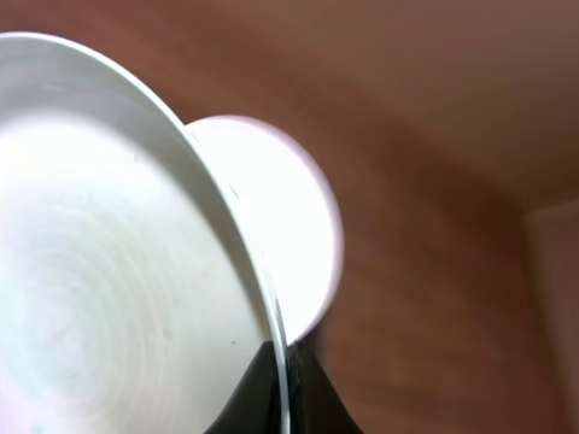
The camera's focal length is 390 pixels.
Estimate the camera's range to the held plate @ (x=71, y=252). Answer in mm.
It's roughly 128 millimetres from the lens.
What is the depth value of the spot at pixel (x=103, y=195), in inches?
I'd estimate 4.8 inches.
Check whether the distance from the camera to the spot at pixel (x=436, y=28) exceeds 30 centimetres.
Yes.
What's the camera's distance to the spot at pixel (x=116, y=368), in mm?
The spot at pixel (x=116, y=368) sits about 125 millimetres away.
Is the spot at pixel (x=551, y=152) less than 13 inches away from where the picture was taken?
No.
